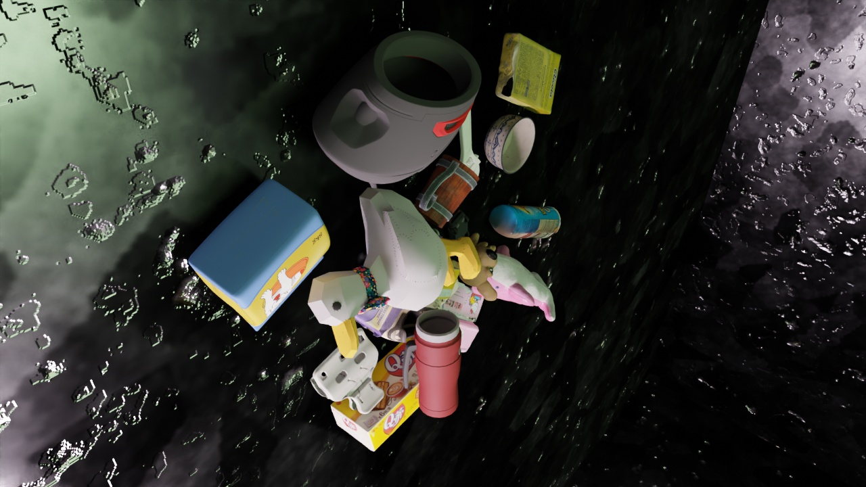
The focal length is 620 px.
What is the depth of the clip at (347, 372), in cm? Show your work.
Edges: (319, 394), (371, 342)
Real span across the line of sight ≈ 13.5 cm
Apparent span = √((371 - 319)² + (394 - 342)²) = 74 px
Distance = focal length · real span / apparent span = 620 · 13.5 / 74 = 113.1 cm
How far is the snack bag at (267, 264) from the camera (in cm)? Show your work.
Edges: (307, 202), (219, 298)
Real span across the line of sight ≈ 18.0 cm
Apparent span = √((307 - 219)² + (298 - 202)²) = 130 px
Distance = focal length · real span / apparent span = 620 · 18.0 / 130 = 85.8 cm
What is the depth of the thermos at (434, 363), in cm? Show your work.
Edges: (436, 308), (439, 417)
Real span across the line of sight ≈ 19.9 cm
Apparent span = √((439 - 436)² + (417 - 308)²) = 109 px
Distance = focal length · real span / apparent span = 620 · 19.9 / 109 = 113.2 cm
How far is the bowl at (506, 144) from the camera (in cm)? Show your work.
Edges: (509, 114), (509, 174)
Real span across the line of sight ≈ 11.8 cm
Apparent span = 174 - 114 = 60 px
Distance = focal length · real span / apparent span = 620 · 11.8 / 60 = 121.9 cm
